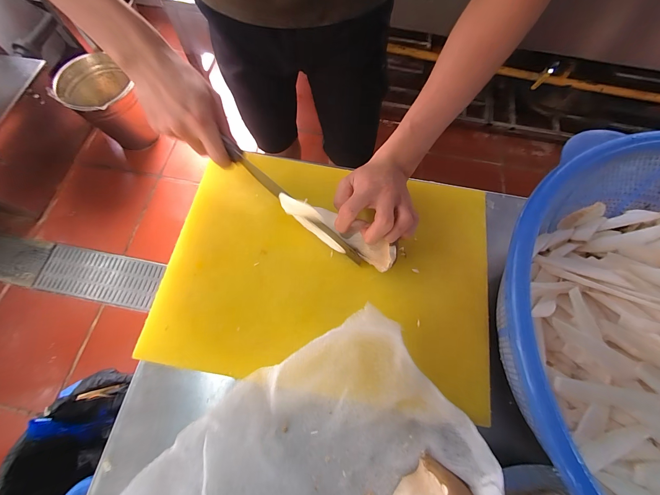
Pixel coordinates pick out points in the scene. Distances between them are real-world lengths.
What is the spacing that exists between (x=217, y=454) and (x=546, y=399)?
0.29 m

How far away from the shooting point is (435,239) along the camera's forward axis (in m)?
0.38

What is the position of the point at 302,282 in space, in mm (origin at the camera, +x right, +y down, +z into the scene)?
(-35, 44, 351)

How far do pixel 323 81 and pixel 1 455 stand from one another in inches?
69.58

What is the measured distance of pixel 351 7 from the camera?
18.46 inches

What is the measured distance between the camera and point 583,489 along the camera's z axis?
7.39 inches

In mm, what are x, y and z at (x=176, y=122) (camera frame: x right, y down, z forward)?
(-172, -140, 315)

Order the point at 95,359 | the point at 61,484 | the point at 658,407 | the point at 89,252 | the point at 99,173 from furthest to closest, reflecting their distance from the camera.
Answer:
the point at 99,173 > the point at 89,252 > the point at 95,359 > the point at 61,484 > the point at 658,407

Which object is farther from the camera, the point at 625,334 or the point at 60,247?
the point at 60,247

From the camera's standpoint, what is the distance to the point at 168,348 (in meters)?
0.31

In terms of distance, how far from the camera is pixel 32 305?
3.954 ft

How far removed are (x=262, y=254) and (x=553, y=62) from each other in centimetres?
130.9

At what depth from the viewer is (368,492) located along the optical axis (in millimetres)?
294

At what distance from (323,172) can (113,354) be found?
1271 millimetres

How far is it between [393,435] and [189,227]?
351mm

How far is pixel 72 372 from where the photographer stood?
1071 millimetres

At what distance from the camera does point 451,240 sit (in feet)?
1.24

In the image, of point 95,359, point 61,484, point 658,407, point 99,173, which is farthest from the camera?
point 99,173

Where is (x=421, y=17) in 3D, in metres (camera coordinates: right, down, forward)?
(0.313, -0.789, 0.968)

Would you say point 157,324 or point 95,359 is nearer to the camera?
point 157,324

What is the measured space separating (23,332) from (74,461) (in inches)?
30.49

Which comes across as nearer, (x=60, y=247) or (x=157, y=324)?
(x=157, y=324)

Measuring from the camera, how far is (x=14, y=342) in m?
1.14
